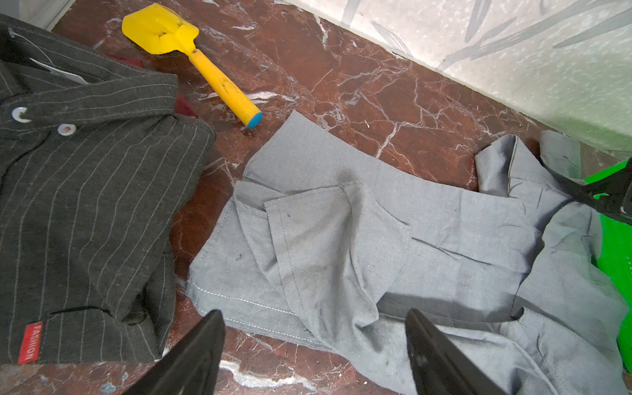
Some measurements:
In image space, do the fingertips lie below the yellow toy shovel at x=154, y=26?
yes
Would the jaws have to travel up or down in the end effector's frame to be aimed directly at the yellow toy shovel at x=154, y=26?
up
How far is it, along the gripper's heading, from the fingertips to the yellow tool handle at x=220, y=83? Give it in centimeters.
22.9 centimeters
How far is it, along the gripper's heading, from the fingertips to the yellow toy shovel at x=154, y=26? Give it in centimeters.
25.9 centimeters
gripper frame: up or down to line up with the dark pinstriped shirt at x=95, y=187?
up
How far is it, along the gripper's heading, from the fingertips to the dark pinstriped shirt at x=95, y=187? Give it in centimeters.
8.6 centimeters
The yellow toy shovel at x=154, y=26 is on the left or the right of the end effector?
left
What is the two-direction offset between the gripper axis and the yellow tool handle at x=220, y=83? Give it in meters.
0.107 meters to the left, 0.083 meters up
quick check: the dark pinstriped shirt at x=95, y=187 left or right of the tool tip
left
